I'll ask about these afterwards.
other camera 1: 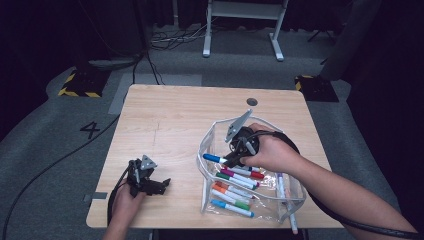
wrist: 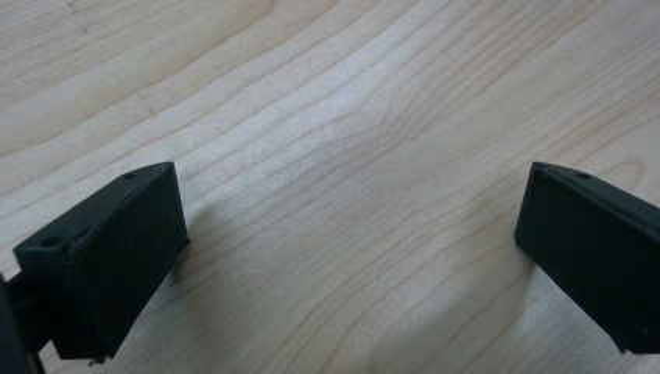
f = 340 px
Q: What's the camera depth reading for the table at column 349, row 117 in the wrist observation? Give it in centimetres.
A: Approximately 11.0 cm.
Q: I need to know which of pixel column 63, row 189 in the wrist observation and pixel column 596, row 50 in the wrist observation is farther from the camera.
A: Pixel column 596, row 50 in the wrist observation.
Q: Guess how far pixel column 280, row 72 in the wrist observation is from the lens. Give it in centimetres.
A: Approximately 11.6 cm.
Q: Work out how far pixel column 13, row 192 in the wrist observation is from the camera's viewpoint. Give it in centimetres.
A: Approximately 9.7 cm.
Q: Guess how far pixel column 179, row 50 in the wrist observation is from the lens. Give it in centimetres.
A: Approximately 11.8 cm.
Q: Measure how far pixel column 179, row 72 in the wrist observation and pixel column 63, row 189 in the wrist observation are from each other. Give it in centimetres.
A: Approximately 5.1 cm.
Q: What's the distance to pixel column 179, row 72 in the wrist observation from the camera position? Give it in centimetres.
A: Approximately 11.5 cm.
